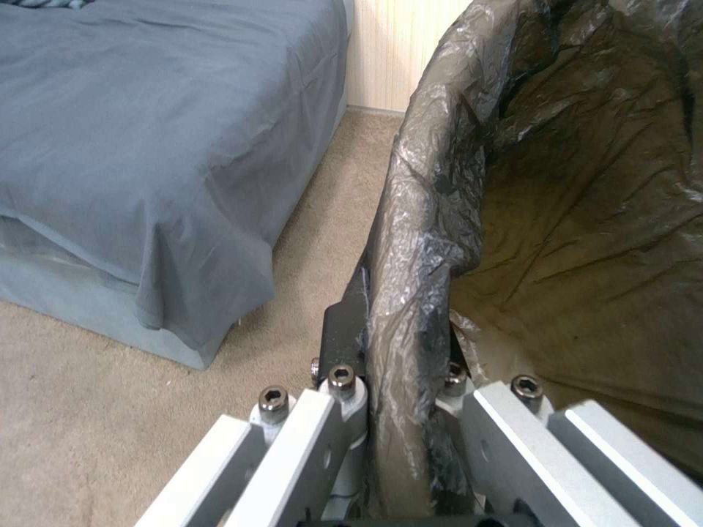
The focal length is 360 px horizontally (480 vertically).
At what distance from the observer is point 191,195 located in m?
0.387

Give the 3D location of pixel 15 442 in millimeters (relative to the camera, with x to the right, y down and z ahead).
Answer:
(-488, 192, 509)

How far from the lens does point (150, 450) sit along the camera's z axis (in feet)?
1.656

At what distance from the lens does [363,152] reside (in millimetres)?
935

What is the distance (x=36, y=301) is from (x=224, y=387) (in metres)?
0.360

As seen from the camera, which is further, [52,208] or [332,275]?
[332,275]

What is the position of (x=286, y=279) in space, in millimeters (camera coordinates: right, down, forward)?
(-125, 18, 692)

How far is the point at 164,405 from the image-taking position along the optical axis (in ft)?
1.784

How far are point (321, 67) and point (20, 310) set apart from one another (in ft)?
2.146

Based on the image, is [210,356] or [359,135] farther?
[359,135]

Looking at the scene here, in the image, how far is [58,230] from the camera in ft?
1.244

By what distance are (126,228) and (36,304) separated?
40.5cm

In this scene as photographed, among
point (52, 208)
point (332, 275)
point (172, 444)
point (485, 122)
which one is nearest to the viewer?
point (485, 122)

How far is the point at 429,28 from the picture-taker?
909 millimetres

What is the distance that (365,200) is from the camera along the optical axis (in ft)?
2.678

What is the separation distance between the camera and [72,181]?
1.223 feet

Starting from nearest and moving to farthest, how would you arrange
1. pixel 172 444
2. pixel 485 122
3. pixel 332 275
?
pixel 485 122, pixel 172 444, pixel 332 275

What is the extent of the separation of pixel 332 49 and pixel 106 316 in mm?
569

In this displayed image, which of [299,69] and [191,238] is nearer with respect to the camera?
[191,238]

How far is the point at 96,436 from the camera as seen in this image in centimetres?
51.5

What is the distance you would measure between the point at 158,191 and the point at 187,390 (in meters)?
0.283

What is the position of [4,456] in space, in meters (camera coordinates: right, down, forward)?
(-0.493, 0.202, 0.498)

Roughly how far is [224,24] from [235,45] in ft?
0.308
